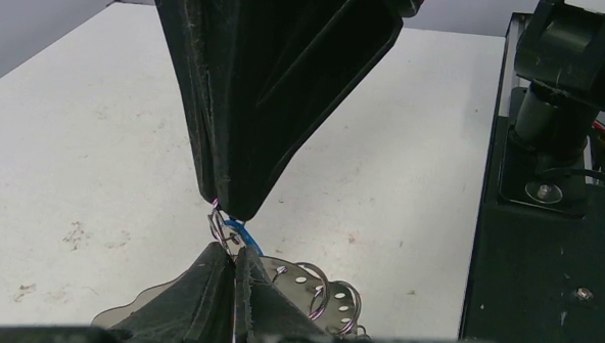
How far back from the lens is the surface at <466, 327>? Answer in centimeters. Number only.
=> 33.8
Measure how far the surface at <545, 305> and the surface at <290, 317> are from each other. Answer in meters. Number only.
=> 0.335
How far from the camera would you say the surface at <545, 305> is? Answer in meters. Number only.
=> 0.351
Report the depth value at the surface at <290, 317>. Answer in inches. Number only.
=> 3.2
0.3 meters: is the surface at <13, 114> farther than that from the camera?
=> Yes.
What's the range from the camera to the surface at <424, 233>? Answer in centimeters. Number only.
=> 40.7
